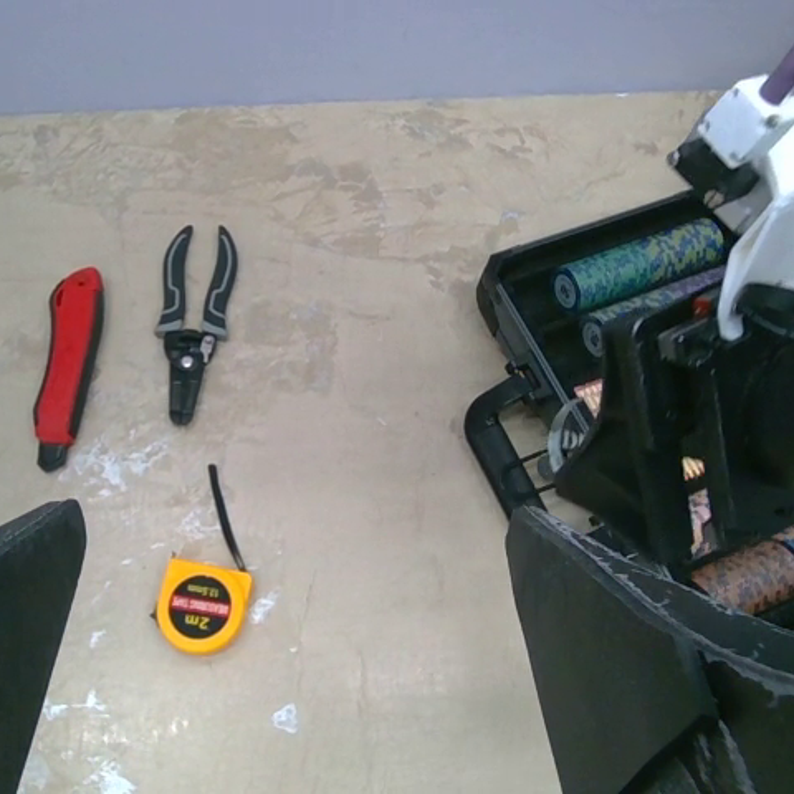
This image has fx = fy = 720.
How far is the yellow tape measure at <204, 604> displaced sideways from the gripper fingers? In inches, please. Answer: 2.9in left
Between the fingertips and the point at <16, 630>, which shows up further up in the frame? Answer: the fingertips
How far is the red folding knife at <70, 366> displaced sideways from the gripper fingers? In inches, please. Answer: 7.2in left
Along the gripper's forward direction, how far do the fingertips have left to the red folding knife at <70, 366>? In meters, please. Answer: 0.288m
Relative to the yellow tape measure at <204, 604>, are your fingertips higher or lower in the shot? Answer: higher
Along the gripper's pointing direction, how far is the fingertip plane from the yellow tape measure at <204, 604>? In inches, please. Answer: 5.0in
